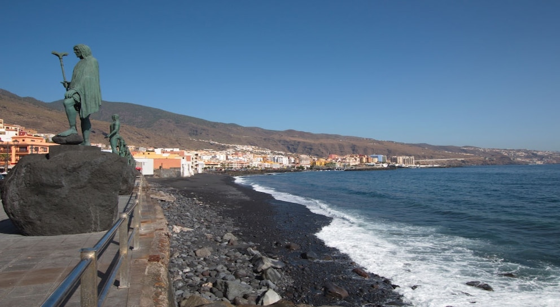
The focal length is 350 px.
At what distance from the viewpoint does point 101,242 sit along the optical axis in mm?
1916

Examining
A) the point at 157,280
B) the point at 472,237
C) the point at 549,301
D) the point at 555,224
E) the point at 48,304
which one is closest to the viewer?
the point at 48,304

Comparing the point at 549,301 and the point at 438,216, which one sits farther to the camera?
the point at 438,216

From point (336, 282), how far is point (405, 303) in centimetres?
152

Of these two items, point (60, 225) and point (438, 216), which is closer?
point (60, 225)

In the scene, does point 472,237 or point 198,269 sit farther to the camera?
point 472,237

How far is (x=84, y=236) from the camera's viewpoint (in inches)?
195

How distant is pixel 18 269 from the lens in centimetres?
353

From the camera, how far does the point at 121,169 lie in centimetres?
536

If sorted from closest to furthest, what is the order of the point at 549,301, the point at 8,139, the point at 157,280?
the point at 157,280
the point at 549,301
the point at 8,139

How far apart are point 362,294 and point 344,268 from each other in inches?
64.3

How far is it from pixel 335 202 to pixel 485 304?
1747cm

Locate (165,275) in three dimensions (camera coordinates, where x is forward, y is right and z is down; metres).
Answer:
(3.84, -1.26, 1.34)

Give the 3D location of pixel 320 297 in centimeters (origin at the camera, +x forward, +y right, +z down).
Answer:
(677, 78, 278)

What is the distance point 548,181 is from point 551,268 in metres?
46.9

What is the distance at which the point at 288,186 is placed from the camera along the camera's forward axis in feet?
137

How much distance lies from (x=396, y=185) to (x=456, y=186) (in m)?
6.51

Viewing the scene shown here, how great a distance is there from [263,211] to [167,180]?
3207 cm

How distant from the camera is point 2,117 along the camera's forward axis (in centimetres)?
7850

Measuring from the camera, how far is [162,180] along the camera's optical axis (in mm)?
47094

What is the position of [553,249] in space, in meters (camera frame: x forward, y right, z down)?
(10.63, 8.31, 2.91)

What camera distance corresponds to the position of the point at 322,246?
1073cm

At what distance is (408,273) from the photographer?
8.15 metres
